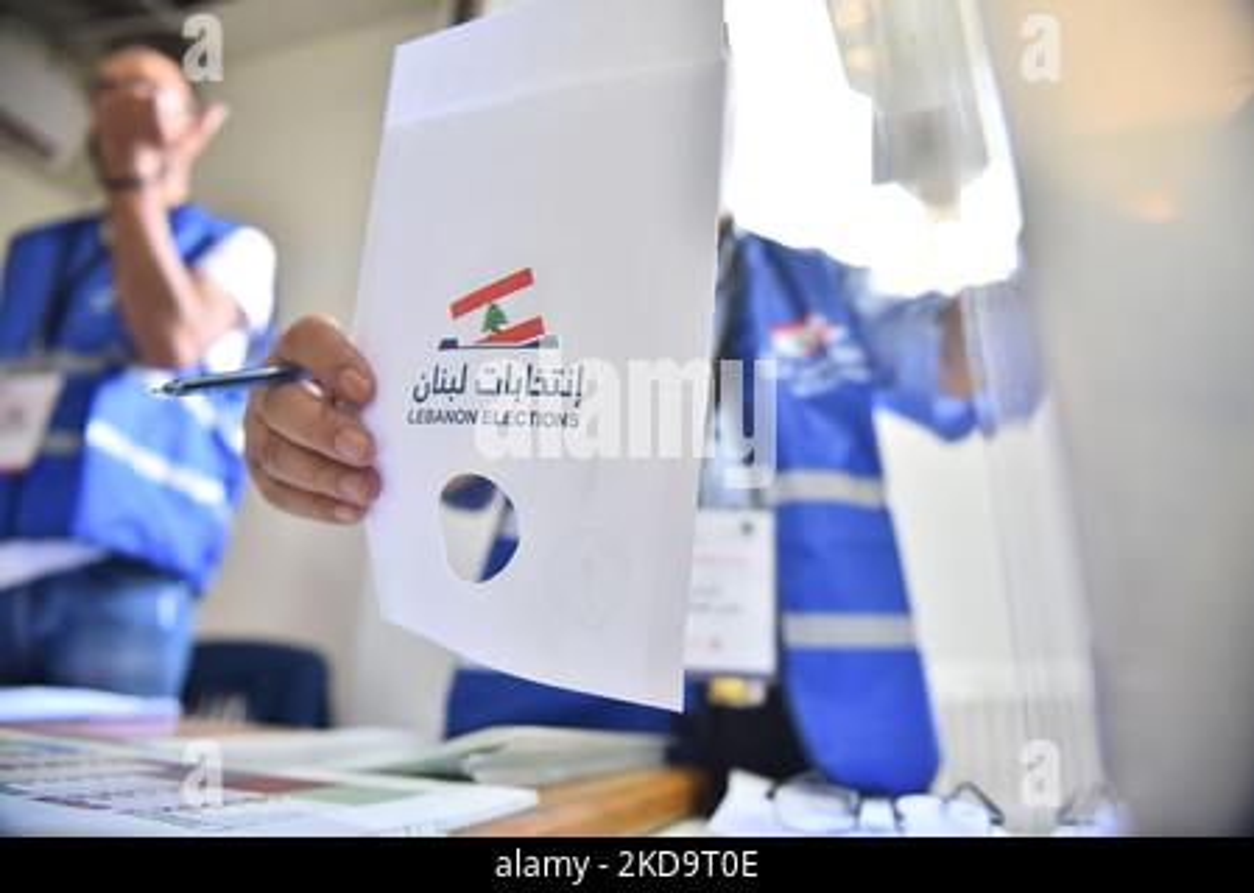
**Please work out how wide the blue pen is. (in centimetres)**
1

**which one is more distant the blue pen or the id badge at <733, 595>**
id badge

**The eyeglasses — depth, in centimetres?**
63

